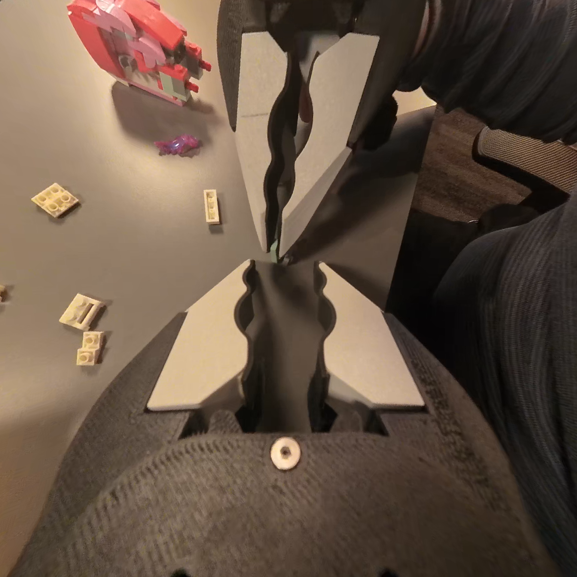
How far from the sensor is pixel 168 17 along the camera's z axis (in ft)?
0.50

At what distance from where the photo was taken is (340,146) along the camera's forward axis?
0.11 meters

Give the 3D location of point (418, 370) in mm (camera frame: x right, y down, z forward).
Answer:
(39, 24, 72)

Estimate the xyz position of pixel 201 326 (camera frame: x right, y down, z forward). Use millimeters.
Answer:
(-32, 14, 87)

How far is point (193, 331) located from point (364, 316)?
6.3 centimetres

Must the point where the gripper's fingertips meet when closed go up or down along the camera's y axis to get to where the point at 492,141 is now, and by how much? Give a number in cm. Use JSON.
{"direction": "up", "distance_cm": 19.6}

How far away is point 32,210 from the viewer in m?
0.14

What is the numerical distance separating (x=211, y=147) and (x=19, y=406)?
184 mm

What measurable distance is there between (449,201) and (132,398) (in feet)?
4.53

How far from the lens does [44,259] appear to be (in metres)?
0.14

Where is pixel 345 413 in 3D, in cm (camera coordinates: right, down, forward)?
(1.4, 3.2, 6.1)

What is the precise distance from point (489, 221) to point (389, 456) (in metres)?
0.40

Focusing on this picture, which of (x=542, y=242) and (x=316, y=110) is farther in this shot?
(x=542, y=242)

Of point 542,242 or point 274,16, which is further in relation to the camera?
point 542,242

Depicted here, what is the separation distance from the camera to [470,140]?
49.65 inches

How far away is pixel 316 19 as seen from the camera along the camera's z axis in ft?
0.36

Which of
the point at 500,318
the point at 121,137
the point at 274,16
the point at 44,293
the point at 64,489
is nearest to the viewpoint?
the point at 64,489

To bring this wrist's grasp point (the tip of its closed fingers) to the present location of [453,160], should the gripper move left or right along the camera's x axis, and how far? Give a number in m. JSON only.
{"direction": "right", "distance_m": 0.815}

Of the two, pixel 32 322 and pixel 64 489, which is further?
pixel 32 322

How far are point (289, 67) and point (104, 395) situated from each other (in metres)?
0.15

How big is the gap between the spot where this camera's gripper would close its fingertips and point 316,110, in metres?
0.08

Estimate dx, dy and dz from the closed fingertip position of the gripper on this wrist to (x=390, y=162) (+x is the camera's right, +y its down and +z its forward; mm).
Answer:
(85, -90, 50)

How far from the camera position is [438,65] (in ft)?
0.57

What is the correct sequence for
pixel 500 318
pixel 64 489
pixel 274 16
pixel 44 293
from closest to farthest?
pixel 64 489 → pixel 274 16 → pixel 44 293 → pixel 500 318

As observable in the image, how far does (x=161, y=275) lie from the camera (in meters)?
0.14

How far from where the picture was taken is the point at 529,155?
33.4cm
